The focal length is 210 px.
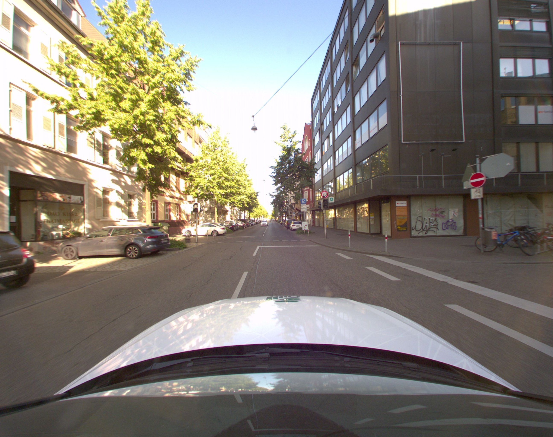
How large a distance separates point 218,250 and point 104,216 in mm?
10478

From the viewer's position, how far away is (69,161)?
12.5 m

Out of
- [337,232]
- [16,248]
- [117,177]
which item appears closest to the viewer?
[16,248]

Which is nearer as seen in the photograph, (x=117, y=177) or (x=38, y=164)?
(x=38, y=164)

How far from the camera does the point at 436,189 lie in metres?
12.5

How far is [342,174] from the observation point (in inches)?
894

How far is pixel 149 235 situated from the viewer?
31.0ft

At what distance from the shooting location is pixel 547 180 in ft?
44.3

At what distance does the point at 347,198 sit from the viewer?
17636mm

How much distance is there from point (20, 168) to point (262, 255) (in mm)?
12402

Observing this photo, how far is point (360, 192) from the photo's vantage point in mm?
17926

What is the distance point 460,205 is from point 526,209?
177 inches

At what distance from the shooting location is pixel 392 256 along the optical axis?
862cm

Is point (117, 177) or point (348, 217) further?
point (348, 217)

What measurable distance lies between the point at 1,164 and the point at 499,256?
21.0m

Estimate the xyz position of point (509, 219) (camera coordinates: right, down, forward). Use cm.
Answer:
(1496, 16, 1351)

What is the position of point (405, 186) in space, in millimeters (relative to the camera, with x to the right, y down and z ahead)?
(7894, -1920, 13085)

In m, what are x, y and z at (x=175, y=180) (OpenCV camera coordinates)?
(-13.22, -4.58, 26.16)

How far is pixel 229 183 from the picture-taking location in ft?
85.4

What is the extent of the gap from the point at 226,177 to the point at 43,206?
20092 mm

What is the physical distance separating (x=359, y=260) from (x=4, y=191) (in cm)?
1581

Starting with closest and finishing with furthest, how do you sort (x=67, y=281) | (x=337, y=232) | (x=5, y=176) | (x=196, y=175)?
(x=67, y=281)
(x=5, y=176)
(x=337, y=232)
(x=196, y=175)

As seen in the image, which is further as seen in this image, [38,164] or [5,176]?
[38,164]
